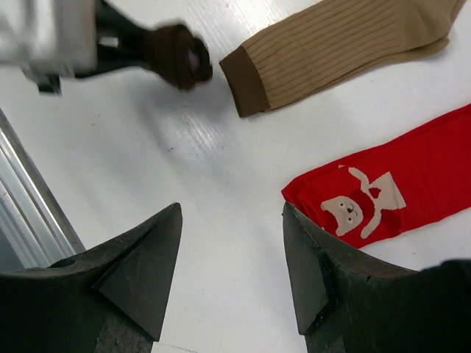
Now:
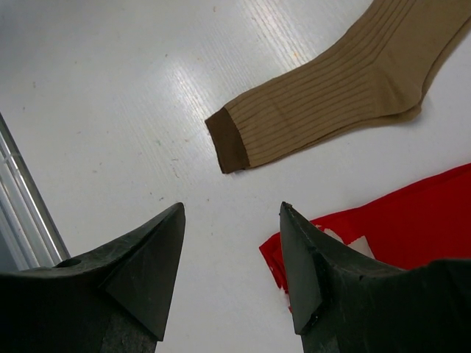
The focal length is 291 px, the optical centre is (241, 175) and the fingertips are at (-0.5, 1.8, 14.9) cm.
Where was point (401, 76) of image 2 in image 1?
[431, 5]
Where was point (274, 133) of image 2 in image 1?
[296, 72]
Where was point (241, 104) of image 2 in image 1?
[260, 41]
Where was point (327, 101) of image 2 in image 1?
[352, 36]
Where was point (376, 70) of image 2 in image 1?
[404, 1]
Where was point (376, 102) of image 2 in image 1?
[402, 35]
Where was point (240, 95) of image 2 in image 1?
[259, 33]
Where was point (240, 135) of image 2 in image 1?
[259, 76]
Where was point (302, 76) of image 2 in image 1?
[327, 10]
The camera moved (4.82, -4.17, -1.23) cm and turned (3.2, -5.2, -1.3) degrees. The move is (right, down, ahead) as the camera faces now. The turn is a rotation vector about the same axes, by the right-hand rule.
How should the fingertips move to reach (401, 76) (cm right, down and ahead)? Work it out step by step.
Match in image 1: (431, 5)
Lens distortion: small
Corrected for the turn = (431, 5) rotated by (-3.2, 5.2, 1.3) degrees = (468, 21)
Disparity in x = 468 - 401 = 67 px
Pixels from centre = 468 - 241 = 227 px
Depth = (focal length * move right - pixels from centre * move ahead) / disparity = (291 * 4.82 - 227 * (-1.23)) / 67 = (1402.62 - (-279.21)) / 67 = 1681.83 / 67 = 25.1 cm
Right of the camera: about 14.0 cm
Down from the camera: about -8.6 cm
Offset = (right, down, depth) - fingertips = (14.0, -8.6, 25.1) - (-0.5, 1.8, 14.9) = (14.5, -10.4, 10.2) cm
Would closing now pinch that exact spot? no
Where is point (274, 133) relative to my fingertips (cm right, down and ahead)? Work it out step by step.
Match in image 1: (296, 72)
Lens distortion: small
Corrected for the turn = (296, 72) rotated by (-3.2, 5.2, 1.3) degrees = (325, 90)
Disparity in x = 325 - 274 = 51 px
Pixels from centre = 325 - 241 = 84 px
Depth = (focal length * move right - pixels from centre * move ahead) / disparity = (291 * 4.82 - 84 * (-1.23)) / 51 = (1402.62 - (-103.32)) / 51 = 1505.94 / 51 = 29.5 cm
Right of the camera = (x - centre x) * depth / focal length = (274 - 241) * 29.5 / 291 = 3.3 cm
Down from the camera = (y - centre y) * depth / focal length = (133 - 175) * 29.5 / 291 = -4.3 cm
Offset = (right, down, depth) - fingertips = (3.3, -4.3, 29.5) - (-0.5, 1.8, 14.9) = (3.8, -6.1, 14.6) cm
Would closing now pinch that exact spot? no
